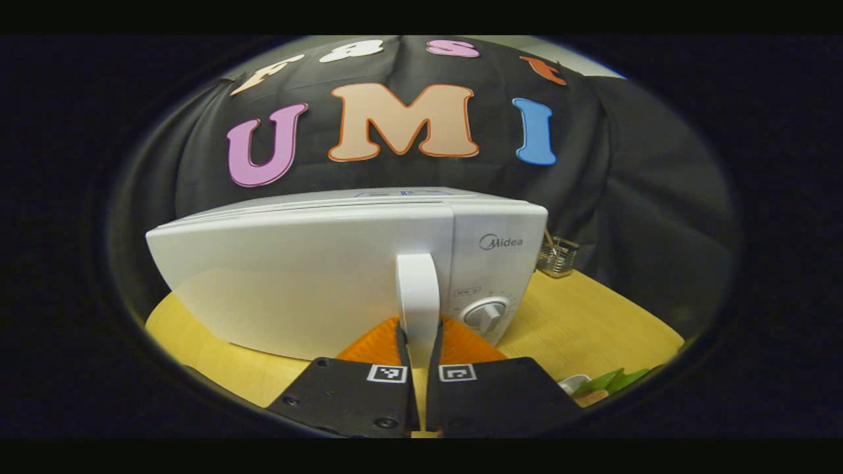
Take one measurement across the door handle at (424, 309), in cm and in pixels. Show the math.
True size ~ 2.2 cm
Opposite edges: (400, 312), (440, 308)
Apparent size = sqrt((440 - 400)**2 + (312 - 308)**2) = 40 px
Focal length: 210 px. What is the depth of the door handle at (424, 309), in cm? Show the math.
Distance from the camera = focal length * true size / apparent size = 210 * 2.2 / 40 = 11.6 cm
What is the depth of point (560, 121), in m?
0.461
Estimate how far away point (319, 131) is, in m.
0.403
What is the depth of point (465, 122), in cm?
45.0
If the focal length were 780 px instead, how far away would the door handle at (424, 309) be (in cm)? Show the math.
Distance from the camera = focal length * true size / apparent size = 780 * 2.2 / 40 = 42.9 cm
